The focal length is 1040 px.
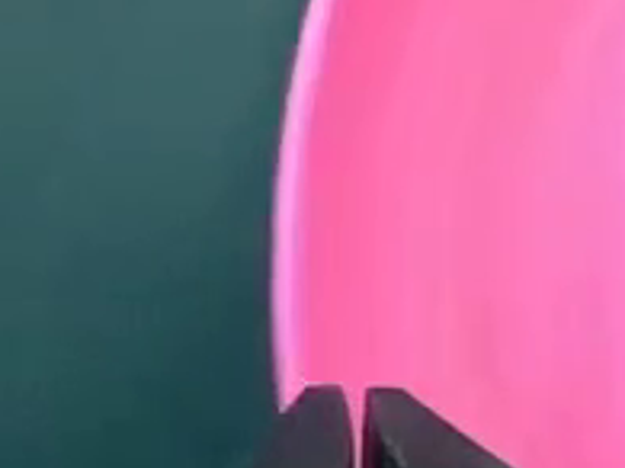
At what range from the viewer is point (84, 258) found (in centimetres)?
16.0

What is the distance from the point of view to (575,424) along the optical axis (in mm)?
139

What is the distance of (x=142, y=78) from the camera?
16.6cm

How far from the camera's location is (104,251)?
0.160 metres

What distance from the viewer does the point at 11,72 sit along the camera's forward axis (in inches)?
6.43

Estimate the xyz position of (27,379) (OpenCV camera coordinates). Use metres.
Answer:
(-0.044, 0.022, 0.157)

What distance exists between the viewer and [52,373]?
157 millimetres

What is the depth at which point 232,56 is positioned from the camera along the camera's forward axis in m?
0.168

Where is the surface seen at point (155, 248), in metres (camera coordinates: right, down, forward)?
(-0.025, 0.002, 0.161)

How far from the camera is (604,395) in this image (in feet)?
0.462

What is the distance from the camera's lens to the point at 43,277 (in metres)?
0.159

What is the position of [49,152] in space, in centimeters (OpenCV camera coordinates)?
(-4.2, -1.3, 16.2)
